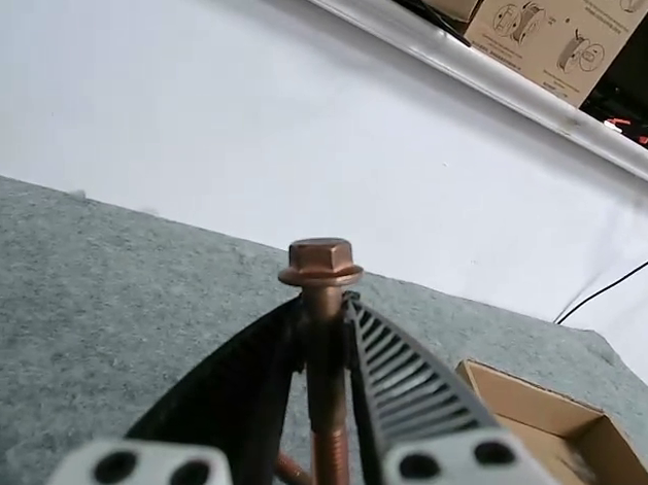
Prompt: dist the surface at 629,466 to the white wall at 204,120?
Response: approximately 46.4 centimeters

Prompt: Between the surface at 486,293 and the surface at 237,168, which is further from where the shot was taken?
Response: the surface at 486,293

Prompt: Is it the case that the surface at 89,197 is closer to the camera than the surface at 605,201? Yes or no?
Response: yes

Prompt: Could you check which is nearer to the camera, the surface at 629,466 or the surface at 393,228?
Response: the surface at 629,466

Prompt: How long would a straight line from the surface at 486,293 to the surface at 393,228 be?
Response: approximately 19.8 centimeters

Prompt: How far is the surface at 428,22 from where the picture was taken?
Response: approximately 43.4 centimeters

